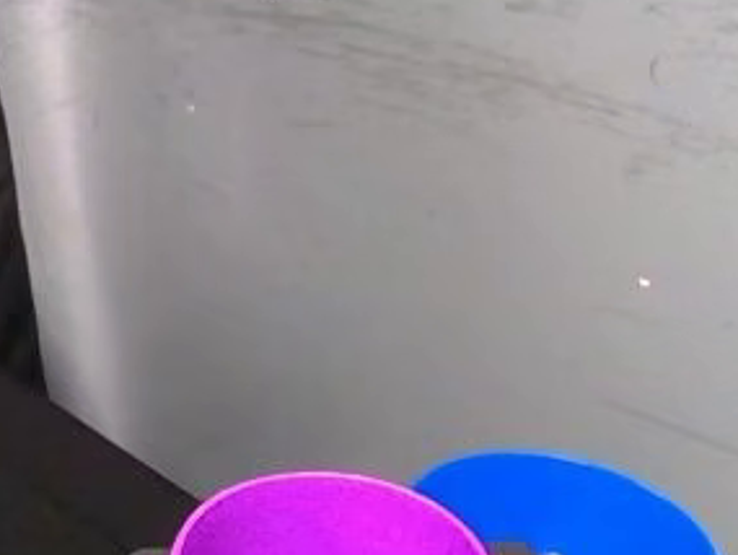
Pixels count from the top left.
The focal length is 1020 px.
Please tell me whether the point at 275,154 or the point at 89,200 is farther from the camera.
the point at 89,200
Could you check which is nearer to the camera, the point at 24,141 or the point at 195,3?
the point at 195,3
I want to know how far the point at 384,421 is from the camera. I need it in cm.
82.7 cm
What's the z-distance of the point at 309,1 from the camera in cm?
73.0 cm
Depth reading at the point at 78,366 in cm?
110.8 cm
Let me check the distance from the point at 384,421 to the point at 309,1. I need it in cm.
33.3 cm
